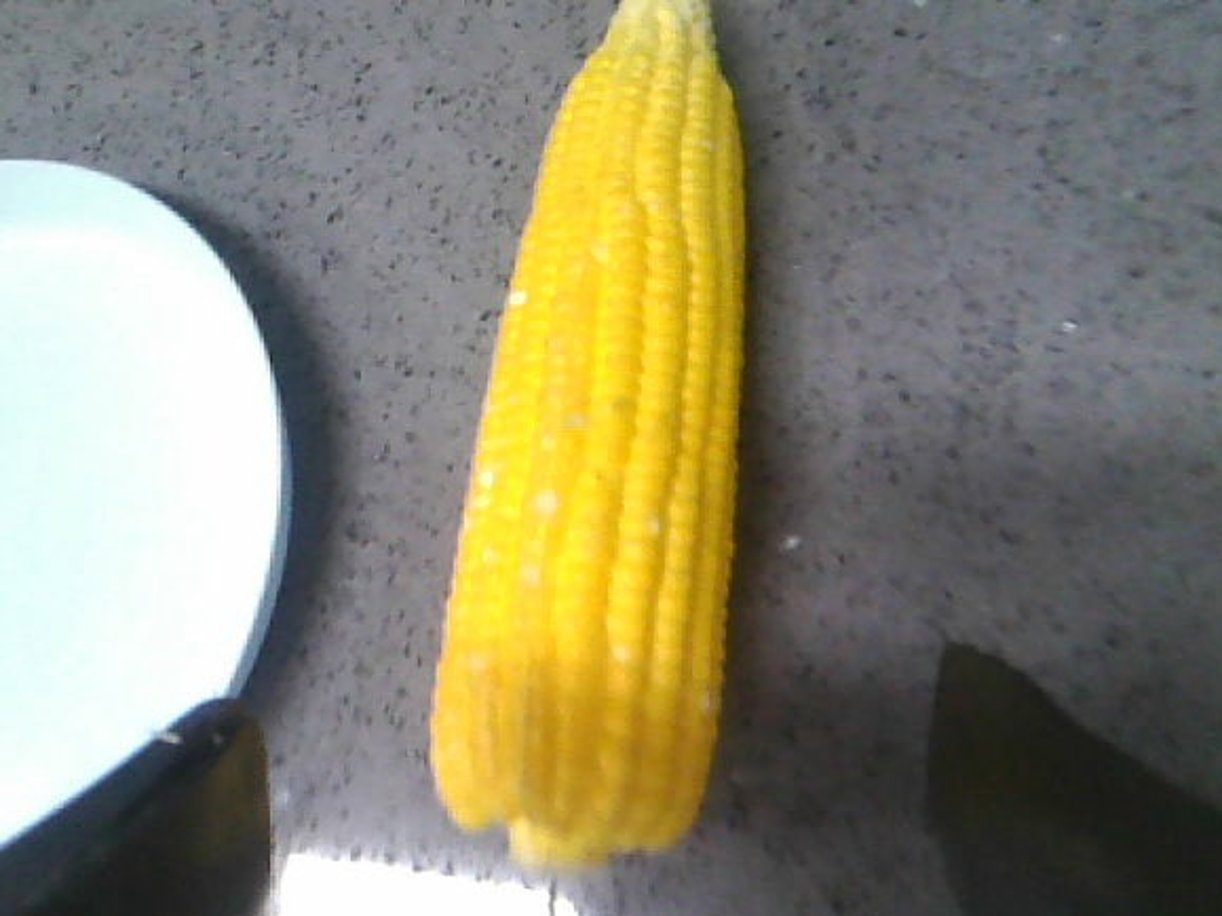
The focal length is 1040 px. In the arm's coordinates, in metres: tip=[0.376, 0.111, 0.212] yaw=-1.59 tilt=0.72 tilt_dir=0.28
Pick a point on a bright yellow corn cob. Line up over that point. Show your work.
Bright yellow corn cob: at (579, 674)
Going straight down, the gripper lands at: (709, 787)
Offset right in the image ≈ -0.017 m
Offset up in the image ≈ 0.018 m
Image right, in the arm's axes = (cos(yaw), sin(yaw)) = (cos(-1.59), sin(-1.59)) = (-0.019, -1.000)
Image up, in the arm's axes = (-sin(yaw), cos(yaw)) = (1.000, -0.019)
Move = offset right × image right + offset up × image up = -0.017 × (-0.019, -1.000) + 0.018 × (1.000, -0.019) = (0.018, 0.017) m
Goal = tip + move = (0.376, 0.111) + (0.018, 0.017) = (0.394, 0.128) m
Distance to move = √(0.018² + 0.017²) = 0.025 m
Lined up before moving (within 0.02 m)? 0.025 ≥ 0.02, so no
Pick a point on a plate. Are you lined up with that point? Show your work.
Plate: at (100, 444)
Going straight down, the gripper lands at: (709, 787)
Offset right in the image ≈ -0.148 m
Offset up in the image ≈ 0.086 m
Image right, in the arm's axes = (cos(yaw), sin(yaw)) = (cos(-1.59), sin(-1.59)) = (-0.019, -1.000)
Image up, in the arm's axes = (-sin(yaw), cos(yaw)) = (1.000, -0.019)
Move = offset right × image right + offset up × image up = -0.148 × (-0.019, -1.000) + 0.086 × (1.000, -0.019) = (0.089, 0.146) m
Goal = tip + move = (0.376, 0.111) + (0.089, 0.146) = (0.465, 0.257) m
Distance to move = √(0.089² + 0.146²) = 0.171 m
Lined up (within 0.02 m)? 0.171 ≥ 0.02, so no
